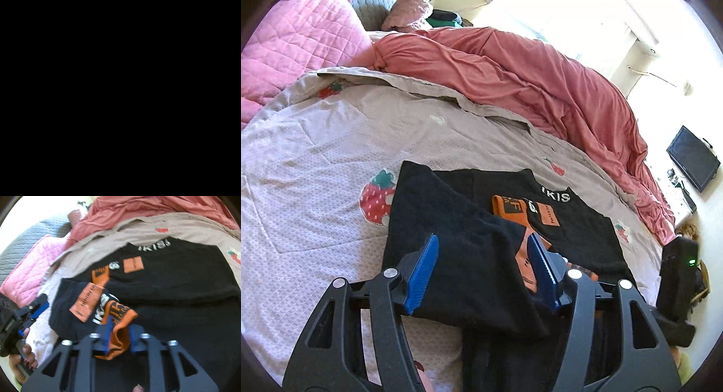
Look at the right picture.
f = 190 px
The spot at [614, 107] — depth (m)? roughly 0.560 meters
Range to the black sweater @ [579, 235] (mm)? roughly 298 millimeters
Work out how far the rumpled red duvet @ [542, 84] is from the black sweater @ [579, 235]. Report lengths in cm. roughly 47.9 centimeters
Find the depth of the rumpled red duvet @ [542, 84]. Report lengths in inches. roughly 20.1 inches
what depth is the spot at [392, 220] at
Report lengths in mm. roughly 157 millimeters
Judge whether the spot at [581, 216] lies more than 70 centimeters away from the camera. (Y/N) N
